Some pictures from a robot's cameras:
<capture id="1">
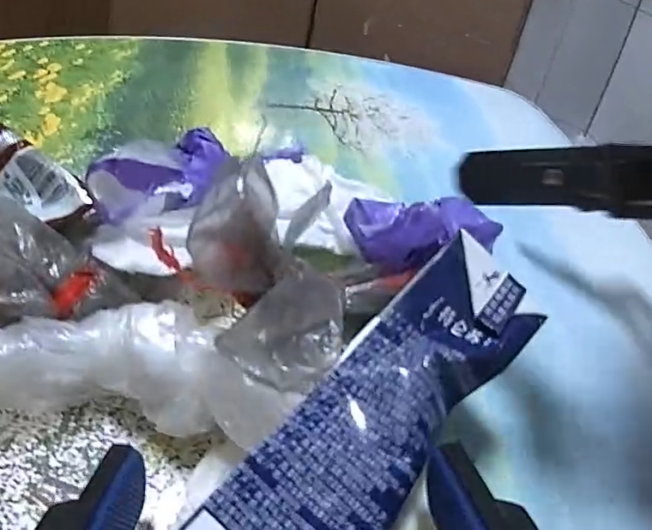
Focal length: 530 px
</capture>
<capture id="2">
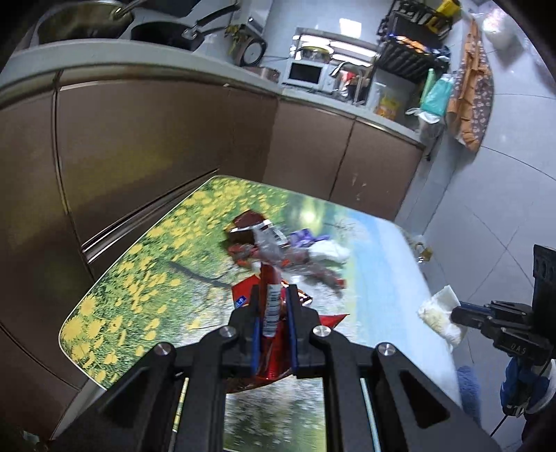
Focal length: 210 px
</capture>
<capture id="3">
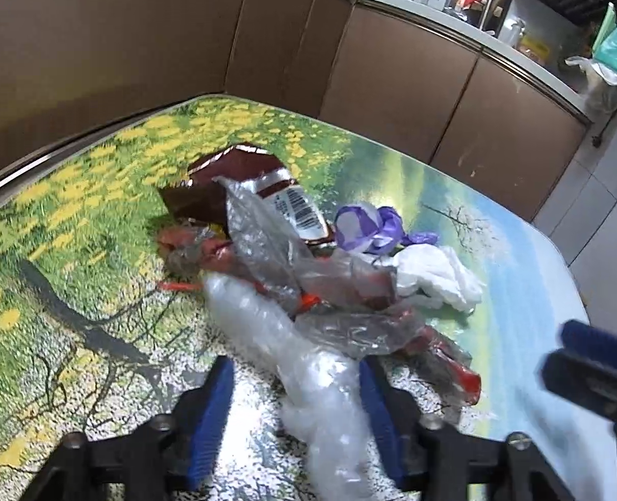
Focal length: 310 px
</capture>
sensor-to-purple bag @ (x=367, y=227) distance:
6.7 inches.
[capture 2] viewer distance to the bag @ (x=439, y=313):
6.4 inches.
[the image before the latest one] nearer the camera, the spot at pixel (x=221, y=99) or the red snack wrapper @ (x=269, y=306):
The red snack wrapper @ (x=269, y=306).
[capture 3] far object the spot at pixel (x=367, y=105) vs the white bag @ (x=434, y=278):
The spot at pixel (x=367, y=105).
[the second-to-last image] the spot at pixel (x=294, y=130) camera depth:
45.5 inches.
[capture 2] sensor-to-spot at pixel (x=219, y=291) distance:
11.1 inches.
